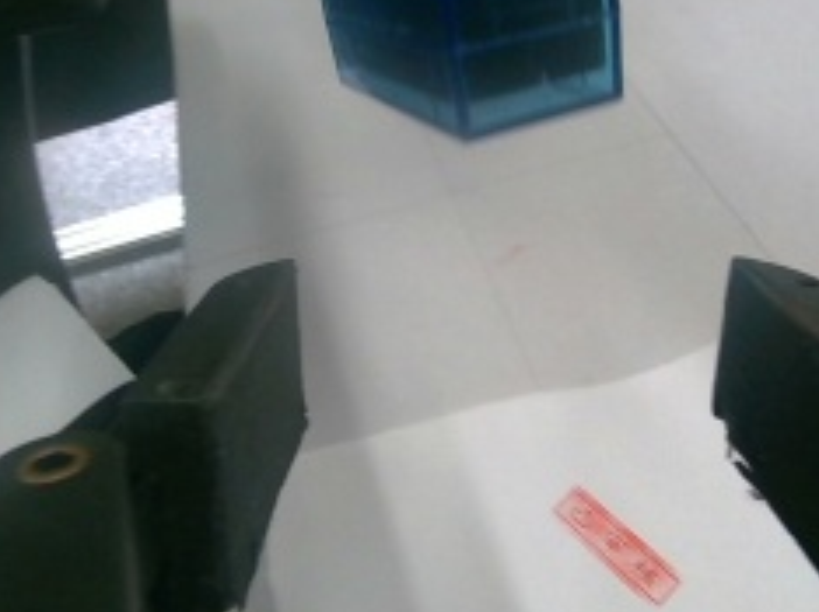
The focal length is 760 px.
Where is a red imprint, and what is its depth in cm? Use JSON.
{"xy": [614, 547], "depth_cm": 19.9}
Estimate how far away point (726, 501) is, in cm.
20.3
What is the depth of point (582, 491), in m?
0.210
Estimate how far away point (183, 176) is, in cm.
32.7
